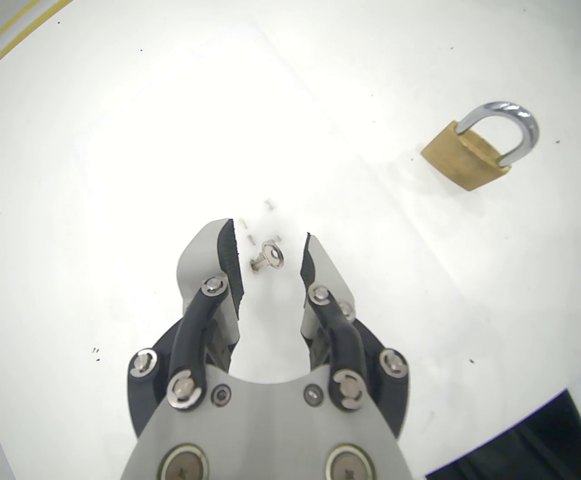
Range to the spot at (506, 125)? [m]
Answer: 0.151 meters
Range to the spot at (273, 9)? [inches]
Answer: 7.4 inches
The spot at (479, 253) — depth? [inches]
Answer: 5.6 inches
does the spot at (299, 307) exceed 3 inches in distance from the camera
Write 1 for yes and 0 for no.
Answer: 1
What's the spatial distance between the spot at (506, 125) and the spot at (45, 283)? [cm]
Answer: 40.6 centimeters
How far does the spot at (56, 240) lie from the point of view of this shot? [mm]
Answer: 184 millimeters
